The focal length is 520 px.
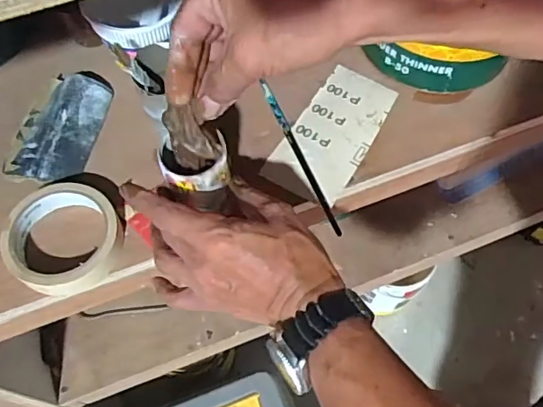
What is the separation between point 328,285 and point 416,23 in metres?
0.168

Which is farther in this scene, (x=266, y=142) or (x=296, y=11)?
(x=266, y=142)

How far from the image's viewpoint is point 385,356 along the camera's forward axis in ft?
1.010

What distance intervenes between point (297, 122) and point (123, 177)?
17.5 cm

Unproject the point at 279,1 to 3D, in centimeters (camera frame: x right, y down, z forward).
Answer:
(0.4, -10.8, 27.9)

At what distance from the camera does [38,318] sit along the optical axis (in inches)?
18.20

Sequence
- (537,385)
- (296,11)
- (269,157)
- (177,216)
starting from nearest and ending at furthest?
(296,11) → (177,216) → (269,157) → (537,385)

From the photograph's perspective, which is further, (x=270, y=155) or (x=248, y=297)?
(x=270, y=155)

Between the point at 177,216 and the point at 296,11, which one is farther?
the point at 177,216

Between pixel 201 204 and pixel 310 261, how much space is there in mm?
123

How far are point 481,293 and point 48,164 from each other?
3.341 feet

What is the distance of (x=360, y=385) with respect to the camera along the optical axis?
295mm

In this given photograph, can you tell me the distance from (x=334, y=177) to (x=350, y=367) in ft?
0.706

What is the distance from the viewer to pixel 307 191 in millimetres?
477

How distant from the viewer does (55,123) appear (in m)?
0.488

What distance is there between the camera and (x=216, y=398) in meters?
0.843

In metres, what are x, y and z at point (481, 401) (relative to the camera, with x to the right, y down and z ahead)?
(0.447, 0.421, 1.116)

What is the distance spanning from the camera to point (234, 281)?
357 millimetres

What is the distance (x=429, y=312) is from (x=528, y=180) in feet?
1.200

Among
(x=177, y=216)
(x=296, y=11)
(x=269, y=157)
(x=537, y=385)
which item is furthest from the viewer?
(x=537, y=385)

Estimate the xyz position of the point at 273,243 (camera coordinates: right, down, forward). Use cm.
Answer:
(0.1, 2.7, 35.0)

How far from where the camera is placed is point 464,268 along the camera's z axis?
47.60 inches

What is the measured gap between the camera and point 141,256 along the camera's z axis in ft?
1.480
